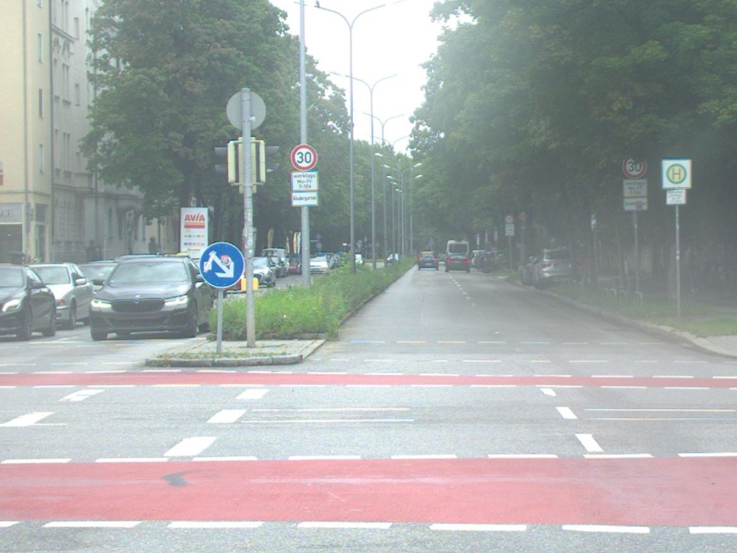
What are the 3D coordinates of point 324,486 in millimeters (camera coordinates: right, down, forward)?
(-277, 1321, 14003)

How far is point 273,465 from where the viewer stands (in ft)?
50.7

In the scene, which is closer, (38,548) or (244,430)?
(38,548)

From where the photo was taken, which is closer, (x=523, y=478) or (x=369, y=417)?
(x=523, y=478)

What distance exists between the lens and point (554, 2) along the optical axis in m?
47.2

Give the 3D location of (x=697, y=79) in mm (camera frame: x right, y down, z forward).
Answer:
(7351, -4369, 49097)

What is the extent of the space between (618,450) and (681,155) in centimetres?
3283

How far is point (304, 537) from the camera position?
11.6m

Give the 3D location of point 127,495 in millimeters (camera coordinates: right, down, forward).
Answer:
(-1480, 1340, 13676)

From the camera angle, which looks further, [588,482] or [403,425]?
[403,425]

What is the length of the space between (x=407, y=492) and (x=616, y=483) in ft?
4.55

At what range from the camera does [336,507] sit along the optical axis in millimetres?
12930

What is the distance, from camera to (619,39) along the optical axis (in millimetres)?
46112

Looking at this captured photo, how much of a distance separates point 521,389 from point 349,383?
88.7 inches

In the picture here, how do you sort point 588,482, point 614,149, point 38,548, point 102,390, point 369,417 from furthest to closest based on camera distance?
point 614,149
point 102,390
point 369,417
point 588,482
point 38,548

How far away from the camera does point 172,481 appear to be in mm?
14483

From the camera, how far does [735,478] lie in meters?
14.3

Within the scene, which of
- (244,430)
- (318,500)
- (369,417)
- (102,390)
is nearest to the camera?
(318,500)

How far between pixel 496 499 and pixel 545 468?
1.67 meters

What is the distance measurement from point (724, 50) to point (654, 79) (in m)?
1.74

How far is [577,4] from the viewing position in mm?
46633

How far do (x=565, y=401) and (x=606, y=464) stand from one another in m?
5.81

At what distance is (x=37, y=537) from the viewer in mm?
11721
